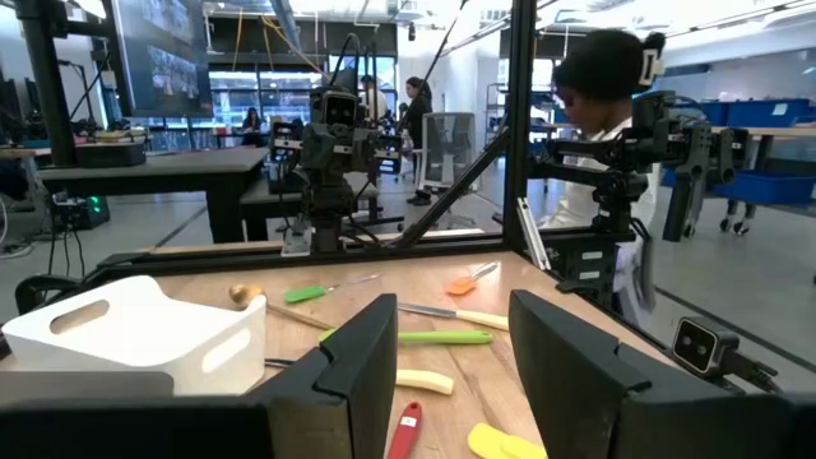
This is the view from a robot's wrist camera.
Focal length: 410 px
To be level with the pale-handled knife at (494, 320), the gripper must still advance 35.2 cm.
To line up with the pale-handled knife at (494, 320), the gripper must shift right.
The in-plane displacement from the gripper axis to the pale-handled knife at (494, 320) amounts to 9.2 cm right and 22.3 cm down.
